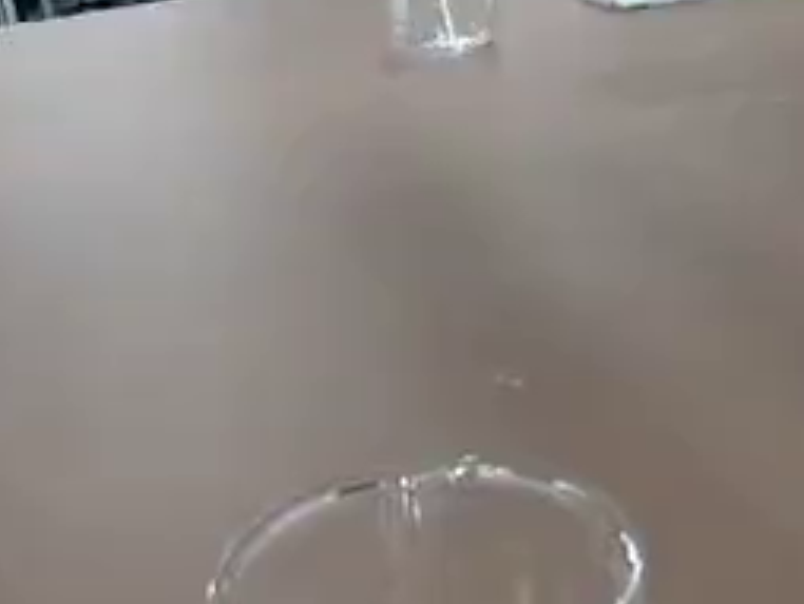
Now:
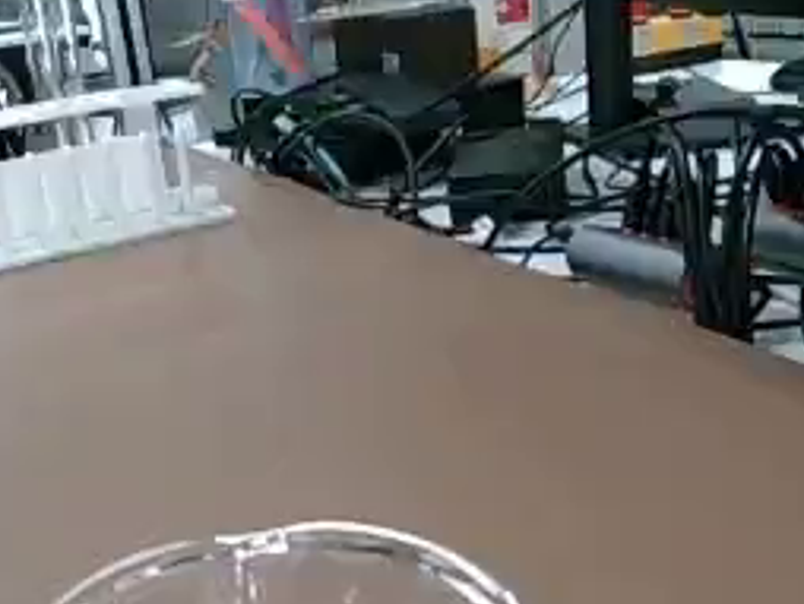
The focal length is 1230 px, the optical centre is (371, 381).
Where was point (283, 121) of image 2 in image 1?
out of view
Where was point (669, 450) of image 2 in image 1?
out of view
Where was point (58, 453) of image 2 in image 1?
out of view
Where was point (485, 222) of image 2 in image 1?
out of view
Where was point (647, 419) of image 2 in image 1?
out of view
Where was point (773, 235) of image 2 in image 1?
out of view
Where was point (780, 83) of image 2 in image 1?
out of view
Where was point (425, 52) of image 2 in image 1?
out of view
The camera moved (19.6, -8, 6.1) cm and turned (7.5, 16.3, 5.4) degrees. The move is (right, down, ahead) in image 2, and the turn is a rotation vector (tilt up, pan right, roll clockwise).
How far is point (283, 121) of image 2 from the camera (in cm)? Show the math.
Same point in image 1: out of view, so can't triangulate
Depth by eye ≈ 108.4 cm
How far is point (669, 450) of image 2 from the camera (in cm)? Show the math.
Same point in image 1: out of view, so can't triangulate
Depth by eye ≈ 46.2 cm
